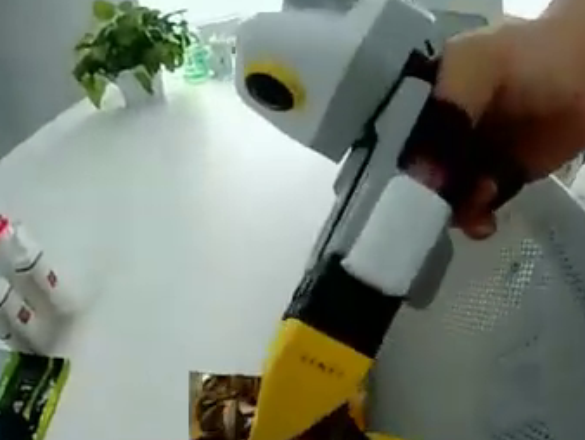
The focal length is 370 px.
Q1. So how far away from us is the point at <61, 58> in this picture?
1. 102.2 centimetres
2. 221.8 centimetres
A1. 2.

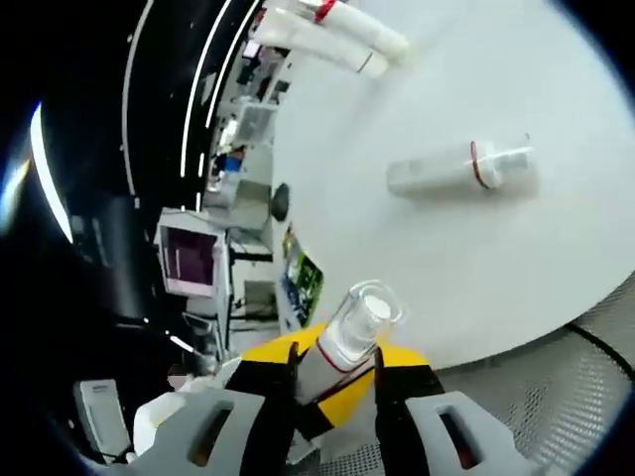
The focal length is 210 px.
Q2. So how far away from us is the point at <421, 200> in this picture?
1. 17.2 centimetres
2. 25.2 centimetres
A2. 1.

